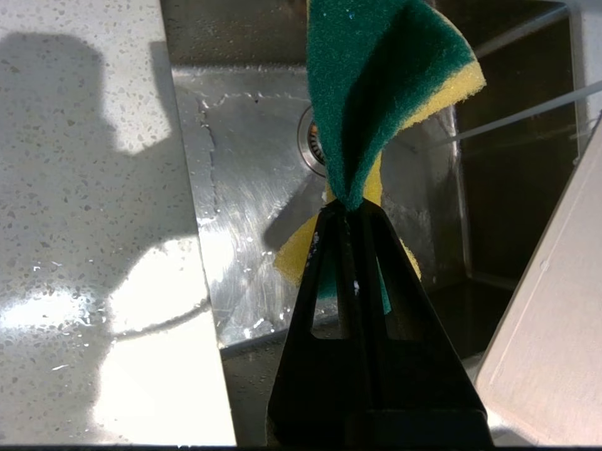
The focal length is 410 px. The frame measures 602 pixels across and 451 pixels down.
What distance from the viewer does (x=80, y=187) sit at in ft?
0.949

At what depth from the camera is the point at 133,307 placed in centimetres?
30.2

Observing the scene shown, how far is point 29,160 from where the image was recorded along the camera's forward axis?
278 mm

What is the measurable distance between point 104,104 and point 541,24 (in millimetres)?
562

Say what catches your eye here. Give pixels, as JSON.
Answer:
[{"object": "sponge", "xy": [377, 94]}]

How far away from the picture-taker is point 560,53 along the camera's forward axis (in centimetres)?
53.6

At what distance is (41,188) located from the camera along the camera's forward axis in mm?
280

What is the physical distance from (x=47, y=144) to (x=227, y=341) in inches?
13.85

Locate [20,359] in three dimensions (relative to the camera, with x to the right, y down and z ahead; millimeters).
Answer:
(-185, 89, 273)

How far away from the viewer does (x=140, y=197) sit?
305 mm

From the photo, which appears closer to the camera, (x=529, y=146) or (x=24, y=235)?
(x=24, y=235)

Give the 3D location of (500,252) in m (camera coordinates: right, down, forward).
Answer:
(0.336, 0.045, 0.679)

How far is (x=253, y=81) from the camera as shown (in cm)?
56.9

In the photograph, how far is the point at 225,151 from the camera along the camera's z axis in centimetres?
55.4

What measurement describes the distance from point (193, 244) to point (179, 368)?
9.6 cm

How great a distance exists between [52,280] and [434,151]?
2.017 ft

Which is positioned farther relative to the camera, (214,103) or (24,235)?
(214,103)
